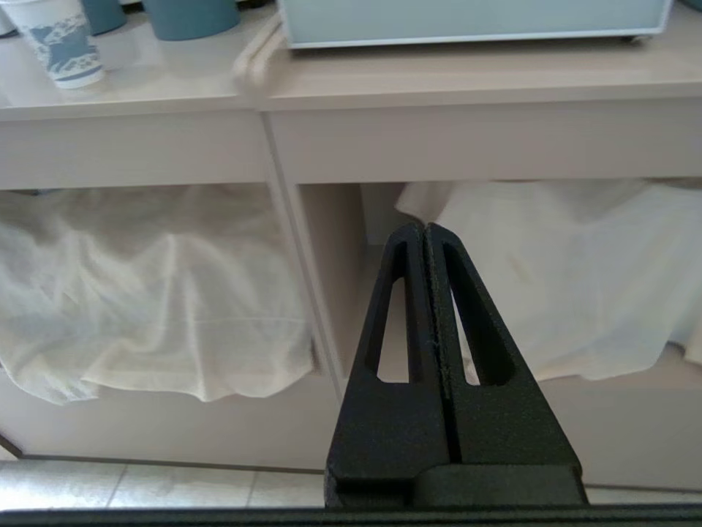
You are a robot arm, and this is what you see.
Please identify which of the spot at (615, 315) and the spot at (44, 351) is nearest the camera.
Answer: spot at (615, 315)
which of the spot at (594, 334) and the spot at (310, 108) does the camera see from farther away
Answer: spot at (594, 334)
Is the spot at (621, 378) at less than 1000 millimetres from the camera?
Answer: Yes.
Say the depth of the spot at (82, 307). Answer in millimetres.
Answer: 888
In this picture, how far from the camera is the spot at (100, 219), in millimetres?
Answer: 841
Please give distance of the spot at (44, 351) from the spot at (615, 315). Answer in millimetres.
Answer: 997
